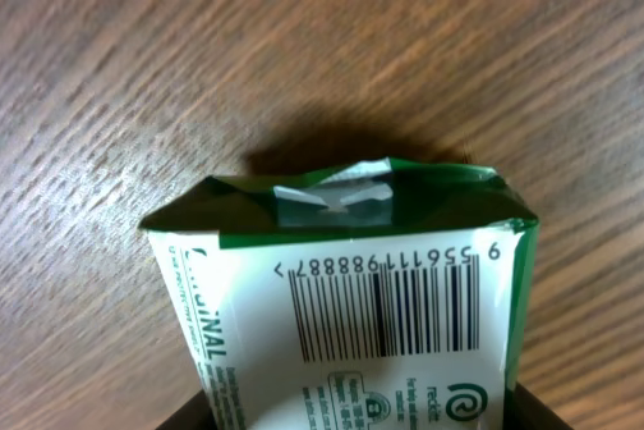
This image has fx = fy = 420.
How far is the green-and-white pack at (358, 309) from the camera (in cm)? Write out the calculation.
Physical size ≈ 4.8 cm
Opposite edges: (176, 309), (524, 309)
Size in the image = 524 − 176 = 348 px
Depth = focal length × physical size / size in the image = 420 × 4.8 / 348 = 5.8 cm
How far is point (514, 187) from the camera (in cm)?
7.7
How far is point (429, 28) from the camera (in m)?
0.067
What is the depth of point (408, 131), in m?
0.075
